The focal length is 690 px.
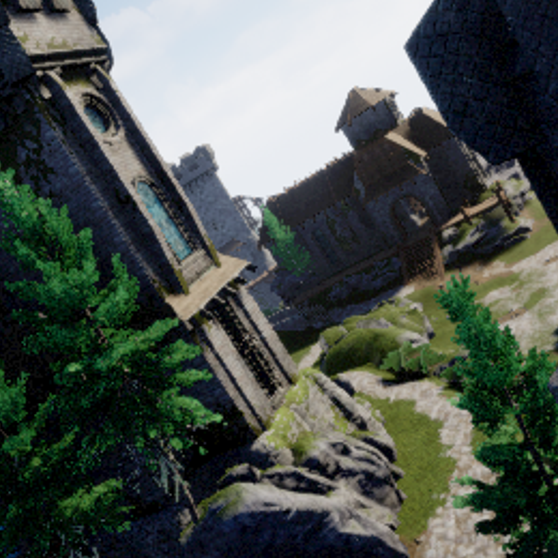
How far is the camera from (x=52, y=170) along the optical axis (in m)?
25.8

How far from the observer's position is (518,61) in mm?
7660

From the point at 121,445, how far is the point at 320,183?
4608 centimetres

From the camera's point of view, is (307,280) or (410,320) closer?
(410,320)

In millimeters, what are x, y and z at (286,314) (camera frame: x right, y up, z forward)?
(458, -3212, 62369)

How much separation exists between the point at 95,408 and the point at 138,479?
17.4 feet

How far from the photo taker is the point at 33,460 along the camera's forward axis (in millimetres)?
22538

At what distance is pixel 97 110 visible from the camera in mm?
28361

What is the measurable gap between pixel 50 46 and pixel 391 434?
75.2 feet

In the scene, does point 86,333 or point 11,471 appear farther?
point 11,471

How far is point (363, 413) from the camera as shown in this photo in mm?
32643

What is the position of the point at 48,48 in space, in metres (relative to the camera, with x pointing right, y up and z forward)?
(-8.94, 8.86, 26.01)

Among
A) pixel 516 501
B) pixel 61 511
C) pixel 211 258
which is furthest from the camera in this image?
pixel 211 258

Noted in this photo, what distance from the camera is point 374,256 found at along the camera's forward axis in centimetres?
6446

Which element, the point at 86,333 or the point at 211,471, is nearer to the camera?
the point at 86,333

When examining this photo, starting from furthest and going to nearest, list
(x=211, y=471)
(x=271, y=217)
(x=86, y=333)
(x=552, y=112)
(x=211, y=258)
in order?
(x=271, y=217)
(x=211, y=258)
(x=211, y=471)
(x=86, y=333)
(x=552, y=112)

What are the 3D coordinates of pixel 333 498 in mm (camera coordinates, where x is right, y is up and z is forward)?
(1920, -8074, 25225)

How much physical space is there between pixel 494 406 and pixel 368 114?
48790mm

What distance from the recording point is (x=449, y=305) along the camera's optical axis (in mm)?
18020

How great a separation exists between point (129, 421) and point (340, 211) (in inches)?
1926

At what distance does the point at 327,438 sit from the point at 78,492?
982 cm

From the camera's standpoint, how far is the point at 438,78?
8374 millimetres

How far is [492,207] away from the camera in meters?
57.3
